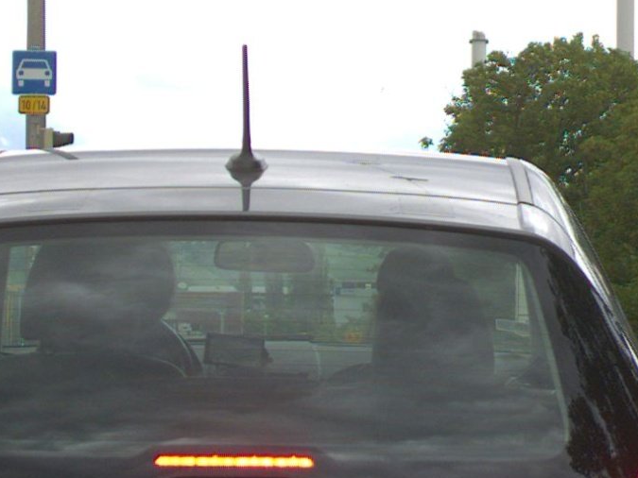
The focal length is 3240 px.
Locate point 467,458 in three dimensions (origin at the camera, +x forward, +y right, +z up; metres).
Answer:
(5.15, 0.24, -0.35)

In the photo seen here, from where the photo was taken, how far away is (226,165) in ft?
20.3

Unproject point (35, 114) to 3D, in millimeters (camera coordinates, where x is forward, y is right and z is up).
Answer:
(43095, -3766, 1644)

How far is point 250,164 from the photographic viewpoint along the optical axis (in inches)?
240

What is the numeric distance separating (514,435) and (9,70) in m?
38.7

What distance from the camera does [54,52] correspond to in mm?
43619

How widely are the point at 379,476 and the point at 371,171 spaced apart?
0.57m

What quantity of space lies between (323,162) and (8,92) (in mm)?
37898

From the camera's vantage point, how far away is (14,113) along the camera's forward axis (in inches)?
1697

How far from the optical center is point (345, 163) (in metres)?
6.03

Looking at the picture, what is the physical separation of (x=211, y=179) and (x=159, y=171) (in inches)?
8.9

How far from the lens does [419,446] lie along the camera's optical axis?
17.1ft

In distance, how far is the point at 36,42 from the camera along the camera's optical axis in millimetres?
43444

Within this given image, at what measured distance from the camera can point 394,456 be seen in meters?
5.16

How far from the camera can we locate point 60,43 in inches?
1825

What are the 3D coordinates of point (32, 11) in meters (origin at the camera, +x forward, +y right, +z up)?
(43.52, -3.84, 3.03)
